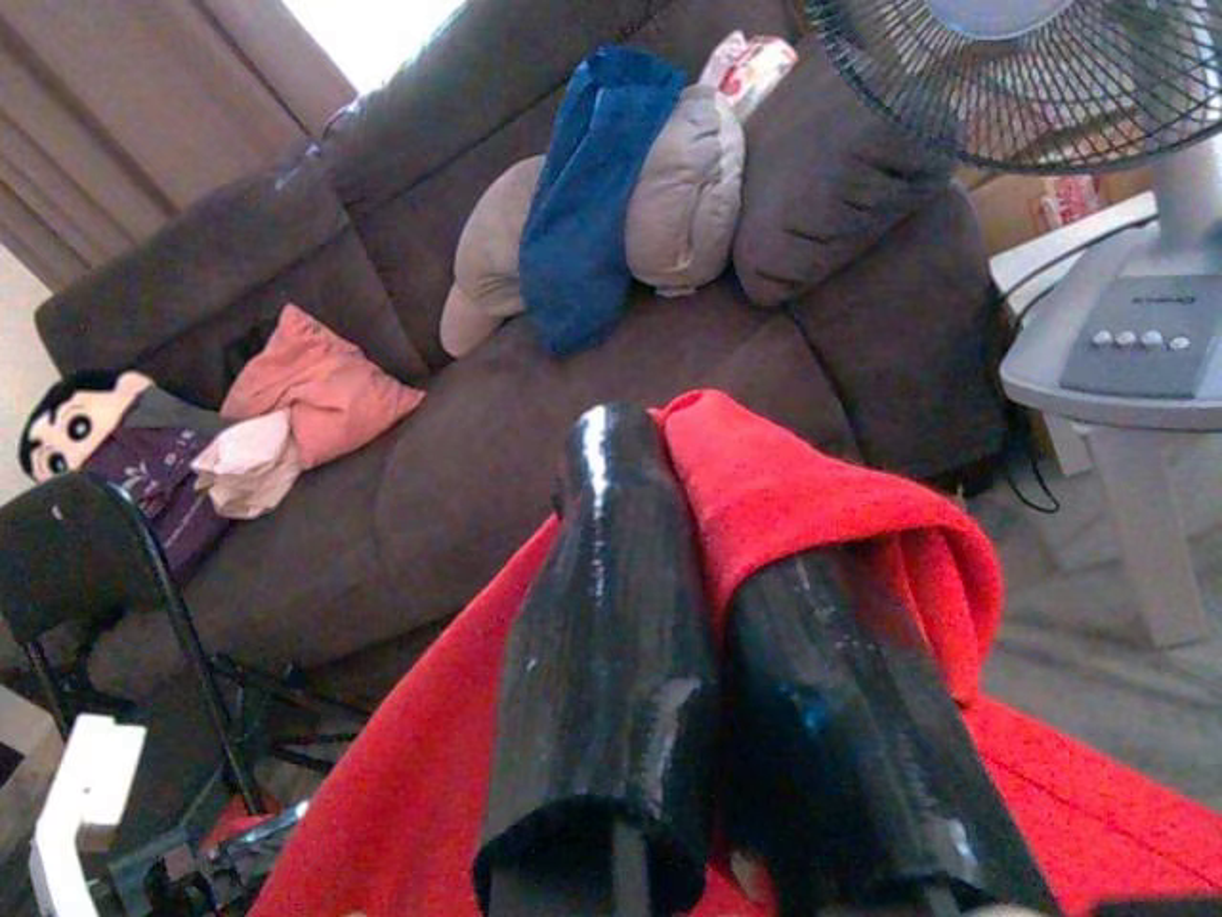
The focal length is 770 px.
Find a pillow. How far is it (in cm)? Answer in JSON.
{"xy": [316, 373], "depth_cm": 132.3}
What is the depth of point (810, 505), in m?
0.063
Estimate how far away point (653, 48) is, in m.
1.159
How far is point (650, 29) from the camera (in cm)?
115.9
